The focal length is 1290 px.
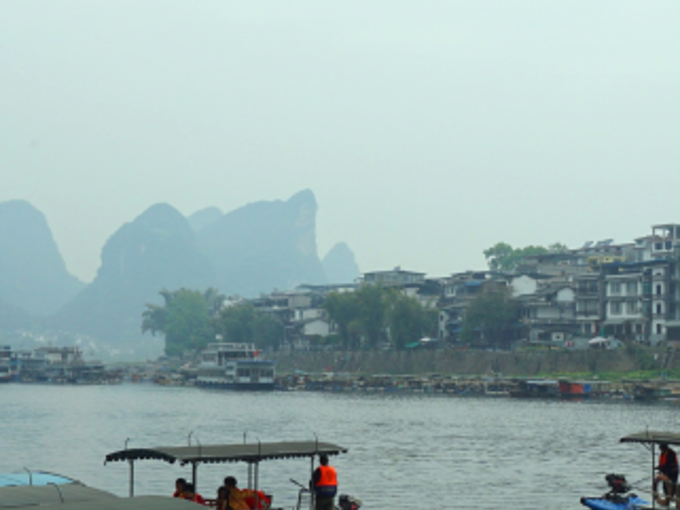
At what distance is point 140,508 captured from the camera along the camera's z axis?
58.6 ft

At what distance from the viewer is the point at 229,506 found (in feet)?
96.5

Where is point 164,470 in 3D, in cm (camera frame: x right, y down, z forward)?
(-793, 987, 5935)

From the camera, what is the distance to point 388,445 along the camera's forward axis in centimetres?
7078

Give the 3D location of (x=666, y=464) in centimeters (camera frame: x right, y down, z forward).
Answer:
(983, 634, 3826)

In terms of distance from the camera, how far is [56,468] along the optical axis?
59142 millimetres

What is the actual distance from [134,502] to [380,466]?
40948 mm

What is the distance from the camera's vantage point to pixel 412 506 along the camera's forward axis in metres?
43.8

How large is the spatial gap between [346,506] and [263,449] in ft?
9.26

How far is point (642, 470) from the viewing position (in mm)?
55849

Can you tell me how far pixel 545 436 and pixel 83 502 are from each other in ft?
195

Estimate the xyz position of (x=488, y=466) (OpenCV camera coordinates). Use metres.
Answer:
(6.79, 9.67, 58.36)

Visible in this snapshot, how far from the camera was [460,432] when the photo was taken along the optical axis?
79816 mm

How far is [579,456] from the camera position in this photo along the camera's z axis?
6318cm

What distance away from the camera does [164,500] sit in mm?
19451
